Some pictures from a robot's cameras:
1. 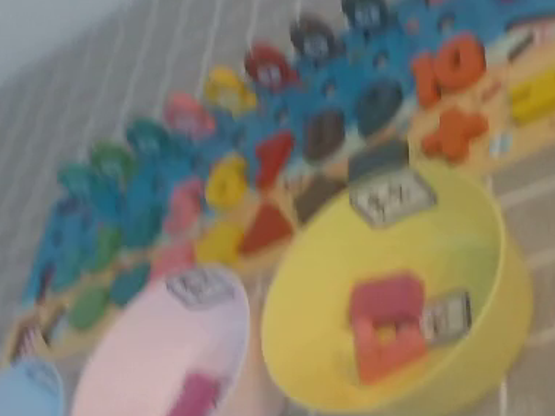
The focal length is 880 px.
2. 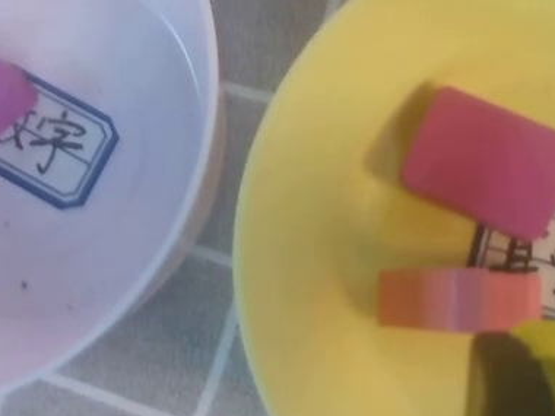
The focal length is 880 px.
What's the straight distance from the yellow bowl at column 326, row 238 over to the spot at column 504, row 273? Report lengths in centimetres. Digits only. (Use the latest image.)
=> 3.8
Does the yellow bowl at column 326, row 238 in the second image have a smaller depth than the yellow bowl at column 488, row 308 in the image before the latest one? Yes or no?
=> yes
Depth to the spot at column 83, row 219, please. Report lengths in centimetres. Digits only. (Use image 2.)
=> 21.2
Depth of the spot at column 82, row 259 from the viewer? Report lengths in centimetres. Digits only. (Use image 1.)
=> 63.9
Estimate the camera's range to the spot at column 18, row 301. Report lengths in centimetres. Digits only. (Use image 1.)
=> 68.3
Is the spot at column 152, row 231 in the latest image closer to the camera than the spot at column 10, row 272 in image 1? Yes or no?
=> yes
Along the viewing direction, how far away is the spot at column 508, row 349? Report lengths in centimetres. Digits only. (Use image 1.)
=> 33.2
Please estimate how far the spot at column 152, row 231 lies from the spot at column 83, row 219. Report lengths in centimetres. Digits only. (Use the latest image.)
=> 1.8
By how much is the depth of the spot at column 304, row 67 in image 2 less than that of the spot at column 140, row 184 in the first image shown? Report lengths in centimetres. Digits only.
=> 47.6
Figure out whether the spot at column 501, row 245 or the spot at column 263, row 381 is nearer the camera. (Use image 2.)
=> spot at column 263, row 381
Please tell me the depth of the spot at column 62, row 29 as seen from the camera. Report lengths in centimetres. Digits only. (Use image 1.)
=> 95.1
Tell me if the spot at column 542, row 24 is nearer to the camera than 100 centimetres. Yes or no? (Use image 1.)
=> yes
